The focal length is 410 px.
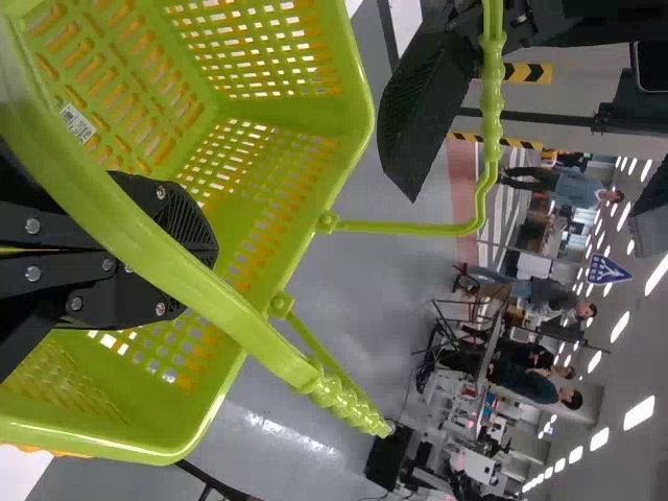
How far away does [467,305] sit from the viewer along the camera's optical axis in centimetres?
571.4

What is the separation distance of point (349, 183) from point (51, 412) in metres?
2.22

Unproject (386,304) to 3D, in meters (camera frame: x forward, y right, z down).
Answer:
(3.419, 0.398, 0.467)

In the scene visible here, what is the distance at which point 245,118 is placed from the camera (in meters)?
0.45

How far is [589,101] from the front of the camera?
109.41 inches

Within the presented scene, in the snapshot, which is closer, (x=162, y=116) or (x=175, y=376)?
(x=175, y=376)

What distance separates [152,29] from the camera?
1.233 ft

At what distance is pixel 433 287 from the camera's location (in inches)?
180.60

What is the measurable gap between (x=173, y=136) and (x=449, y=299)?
5288 millimetres

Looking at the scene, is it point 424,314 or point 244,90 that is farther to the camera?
point 424,314

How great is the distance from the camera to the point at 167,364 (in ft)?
1.06

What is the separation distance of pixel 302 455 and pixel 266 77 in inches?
106.39

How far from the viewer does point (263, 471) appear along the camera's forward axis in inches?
88.80

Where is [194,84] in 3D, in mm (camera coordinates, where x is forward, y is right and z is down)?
(426, -150, -171)

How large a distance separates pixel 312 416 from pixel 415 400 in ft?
9.43

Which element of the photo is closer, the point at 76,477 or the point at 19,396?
the point at 19,396

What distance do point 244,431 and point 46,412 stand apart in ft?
6.51

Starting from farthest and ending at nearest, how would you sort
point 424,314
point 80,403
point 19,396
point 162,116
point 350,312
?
point 424,314 → point 350,312 → point 162,116 → point 80,403 → point 19,396

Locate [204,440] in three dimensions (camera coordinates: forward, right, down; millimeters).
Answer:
(1741, -573, 825)

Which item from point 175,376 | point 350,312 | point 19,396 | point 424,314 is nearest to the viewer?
point 19,396

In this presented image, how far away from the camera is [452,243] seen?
4885 millimetres

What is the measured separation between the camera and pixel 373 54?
240.7 centimetres

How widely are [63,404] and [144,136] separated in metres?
0.26
